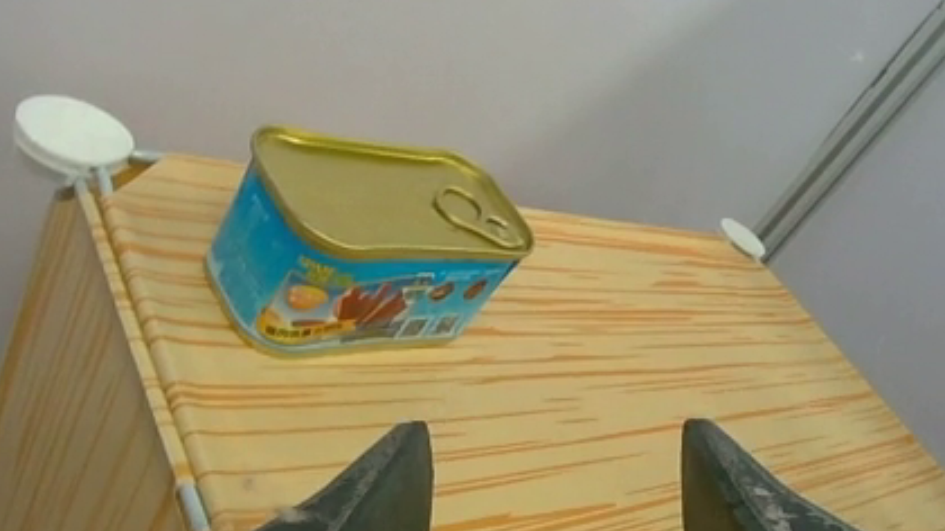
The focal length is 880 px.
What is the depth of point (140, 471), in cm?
24.1
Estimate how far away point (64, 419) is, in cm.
28.9
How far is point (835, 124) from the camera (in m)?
0.843
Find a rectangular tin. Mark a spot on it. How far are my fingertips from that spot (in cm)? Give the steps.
Where the fingertips would meet: at (553, 438), depth ≈ 14.9 cm
Rectangular tin: at (365, 237), depth ≈ 25.6 cm
Forward = object depth − fingertip depth = 25.6 − 14.9 = 10.7 cm
Right of the fingertips ≈ -5.6 cm
Down from the fingertips ≈ -4.5 cm
Distance = √(forward² + right² + down²) = √(10.7² + (-5.6)² + (-4.5)²) = 12.9 cm
